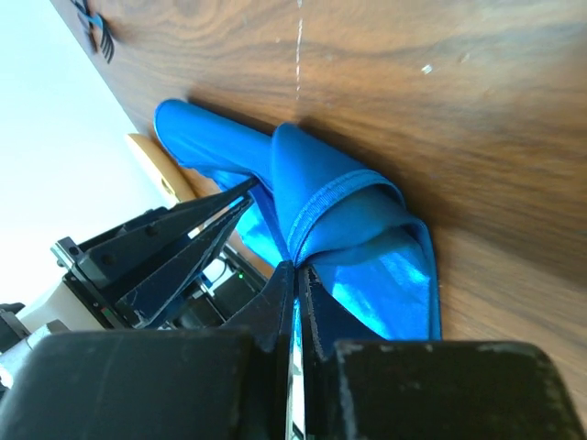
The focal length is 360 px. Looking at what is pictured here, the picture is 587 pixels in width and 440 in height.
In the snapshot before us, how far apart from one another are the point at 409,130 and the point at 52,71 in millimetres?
650

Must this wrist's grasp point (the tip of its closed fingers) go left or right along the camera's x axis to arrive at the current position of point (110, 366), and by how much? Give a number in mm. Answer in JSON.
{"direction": "left", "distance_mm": 16}

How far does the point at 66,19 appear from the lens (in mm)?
508

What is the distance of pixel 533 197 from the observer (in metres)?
0.097

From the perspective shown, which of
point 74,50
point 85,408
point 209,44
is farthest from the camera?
point 74,50

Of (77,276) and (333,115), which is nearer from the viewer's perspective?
(333,115)

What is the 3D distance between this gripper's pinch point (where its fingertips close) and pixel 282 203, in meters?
0.028

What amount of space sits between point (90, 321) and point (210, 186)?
0.251 metres

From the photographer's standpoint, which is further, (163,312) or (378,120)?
(163,312)

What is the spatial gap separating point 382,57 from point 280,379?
9.6 centimetres

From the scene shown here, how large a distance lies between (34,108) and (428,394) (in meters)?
0.721

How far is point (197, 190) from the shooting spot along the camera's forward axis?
52.6cm

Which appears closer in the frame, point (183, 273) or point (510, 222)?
point (510, 222)

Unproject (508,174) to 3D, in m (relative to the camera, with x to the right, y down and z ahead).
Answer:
(0.057, -0.014, 0.099)

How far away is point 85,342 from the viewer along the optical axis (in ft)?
0.110

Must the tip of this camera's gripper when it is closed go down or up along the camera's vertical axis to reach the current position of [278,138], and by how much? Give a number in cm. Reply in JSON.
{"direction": "up", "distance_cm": 5.6}

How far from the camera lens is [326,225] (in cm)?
13.3

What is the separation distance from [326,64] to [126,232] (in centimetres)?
16.2

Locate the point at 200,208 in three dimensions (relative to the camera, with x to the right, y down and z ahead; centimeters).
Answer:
(-6.9, -1.2, 24.7)

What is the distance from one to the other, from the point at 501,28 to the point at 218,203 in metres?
0.204

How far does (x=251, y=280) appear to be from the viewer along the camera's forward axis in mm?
579

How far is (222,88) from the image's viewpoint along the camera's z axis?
21.9 centimetres

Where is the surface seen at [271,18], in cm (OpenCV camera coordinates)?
(-1.1, -8.0, 13.8)

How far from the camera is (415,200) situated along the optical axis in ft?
0.456

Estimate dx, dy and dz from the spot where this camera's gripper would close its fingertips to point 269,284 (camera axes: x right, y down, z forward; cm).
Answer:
(-0.9, 0.1, -3.5)

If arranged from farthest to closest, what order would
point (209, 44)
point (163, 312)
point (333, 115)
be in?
point (163, 312)
point (209, 44)
point (333, 115)

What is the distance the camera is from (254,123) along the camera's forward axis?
213 millimetres
